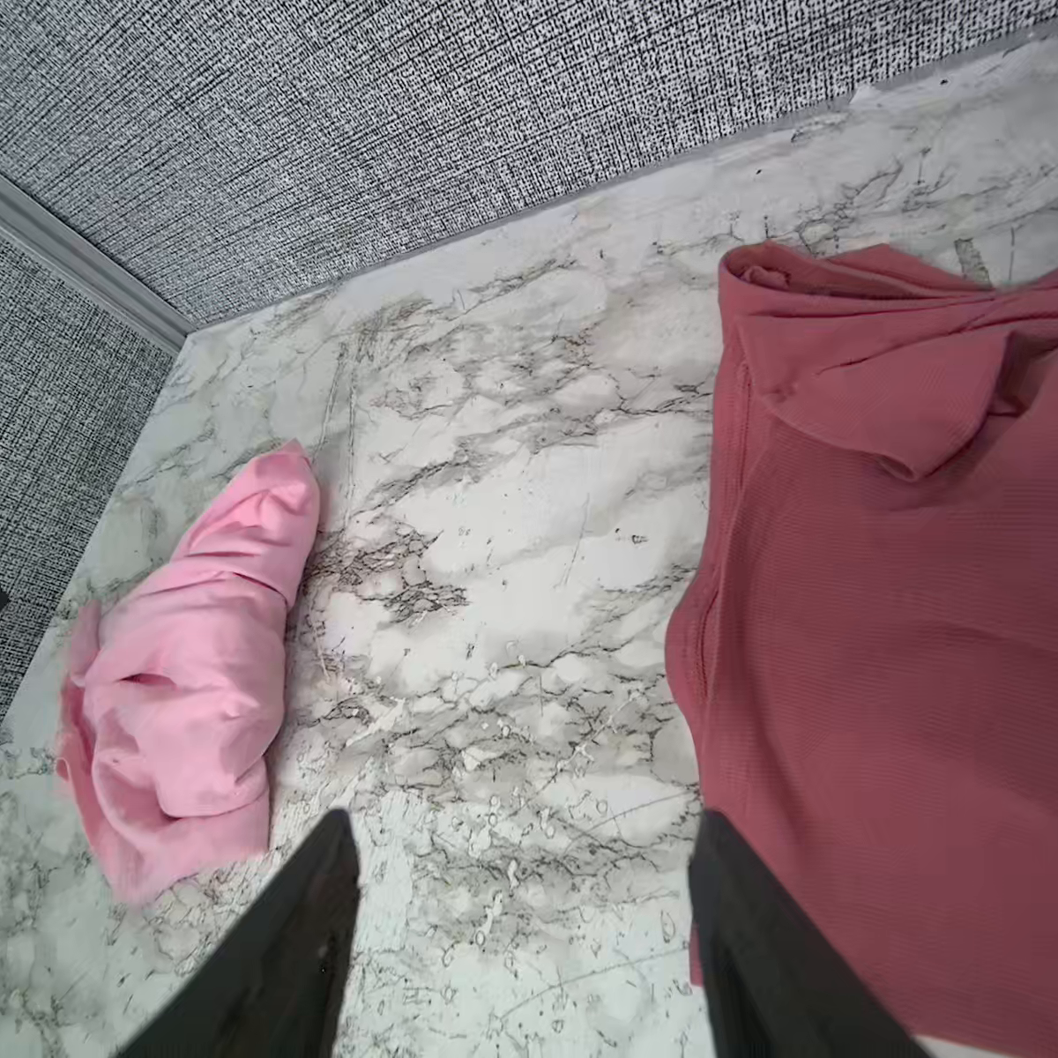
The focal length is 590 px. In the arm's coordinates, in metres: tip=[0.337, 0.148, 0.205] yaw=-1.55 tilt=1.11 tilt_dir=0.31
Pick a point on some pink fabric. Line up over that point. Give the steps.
Pink fabric: at (177, 670)
Spot straight below the gripper: (755, 881)
Error right in the image ≈ -0.320 m
Error up in the image ≈ 0.114 m
Image right, in the arm's axes = (cos(yaw), sin(yaw)) = (cos(-1.55), sin(-1.55)) = (0.021, -1.000)
Image up, in the arm's axes = (-sin(yaw), cos(yaw)) = (1.000, 0.021)
Move = error right * image right + error up * image up = -0.320 * (0.021, -1.000) + 0.114 * (1.000, 0.021) = (0.107, 0.322) m
Goal = tip + move = (0.337, 0.148) + (0.107, 0.322) = (0.444, 0.470) m
Distance to move = sqrt(0.107^2 + 0.322^2) = 0.339 m
Lined up before moving (within 0.02 m)? 0.339 >= 0.02, so no
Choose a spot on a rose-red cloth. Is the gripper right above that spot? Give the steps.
Rose-red cloth: at (1036, 622)
Spot straight below the gripper: (755, 881)
Error right in the image ≈ 0.102 m
Error up in the image ≈ 0.055 m
Image right, in the arm's axes = (cos(yaw), sin(yaw)) = (cos(-1.55), sin(-1.55)) = (0.021, -1.000)
Image up, in the arm's axes = (-sin(yaw), cos(yaw)) = (1.000, 0.021)
Move = error right * image right + error up * image up = 0.102 * (0.021, -1.000) + 0.055 * (1.000, 0.021) = (0.057, -0.101) m
Goal = tip + move = (0.337, 0.148) + (0.057, -0.101) = (0.394, 0.047) m
Distance to move = sqrt(0.057^2 + (-0.101)^2) = 0.116 m
Lined up (within 0.02 m)? 0.116 >= 0.02, so no
